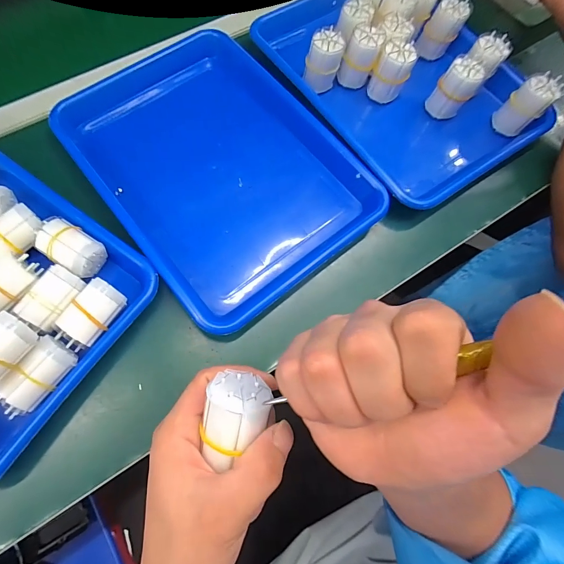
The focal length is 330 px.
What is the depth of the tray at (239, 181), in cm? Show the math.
Edge pixels: (130, 66), (295, 288)
Actual span: about 32.0 cm
Apparent span = sqrt((295 - 130)^2 + (288 - 66)^2) = 277 px
Distance from the camera = focal length * actual span / apparent span = 330 * 32.0 / 277 = 38.1 cm
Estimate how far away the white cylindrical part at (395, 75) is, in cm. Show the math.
Edge pixels: (405, 41), (377, 103)
Actual span: about 8.1 cm
Apparent span = sqrt((405 - 377)^2 + (103 - 41)^2) = 68 px
Distance from the camera = focal length * actual span / apparent span = 330 * 8.1 / 68 = 39.3 cm
